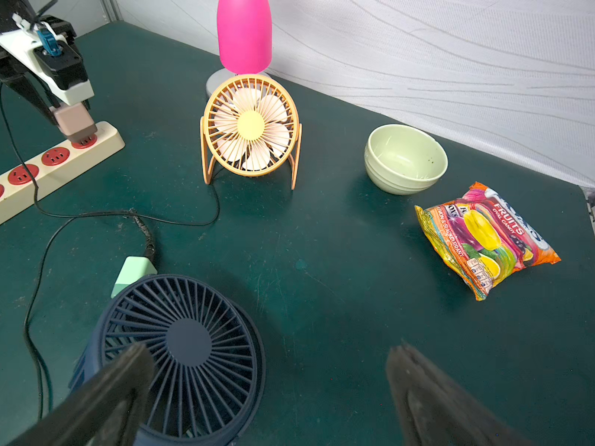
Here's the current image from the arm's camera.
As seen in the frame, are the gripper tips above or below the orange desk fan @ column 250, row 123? below
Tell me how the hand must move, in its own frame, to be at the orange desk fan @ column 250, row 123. left: 23 mm / up: 41 mm / forward: 310 mm
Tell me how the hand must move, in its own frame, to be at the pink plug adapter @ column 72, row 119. left: 278 mm / up: 45 mm / forward: 311 mm
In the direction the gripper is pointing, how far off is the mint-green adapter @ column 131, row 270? roughly 163 mm
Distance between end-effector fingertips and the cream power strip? roughly 436 mm
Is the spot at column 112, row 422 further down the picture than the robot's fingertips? yes
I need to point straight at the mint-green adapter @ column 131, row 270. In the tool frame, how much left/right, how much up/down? left: 152 mm / down: 87 mm
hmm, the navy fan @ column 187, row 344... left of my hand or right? left
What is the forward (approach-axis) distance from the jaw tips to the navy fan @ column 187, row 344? roughly 69 mm
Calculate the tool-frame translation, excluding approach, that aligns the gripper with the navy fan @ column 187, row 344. left: 61 mm / down: 80 mm
